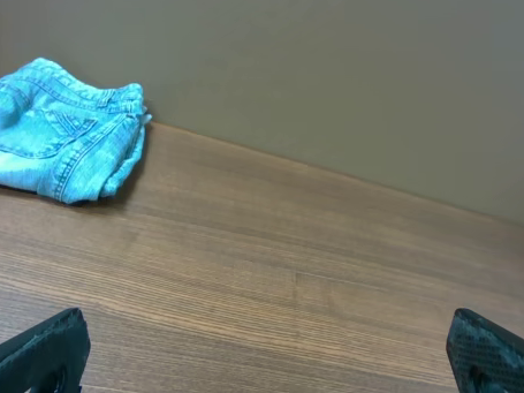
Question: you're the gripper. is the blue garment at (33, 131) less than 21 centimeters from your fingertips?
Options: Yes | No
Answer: No

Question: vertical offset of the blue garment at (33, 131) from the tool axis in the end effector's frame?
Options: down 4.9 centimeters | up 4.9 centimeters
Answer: down 4.9 centimeters

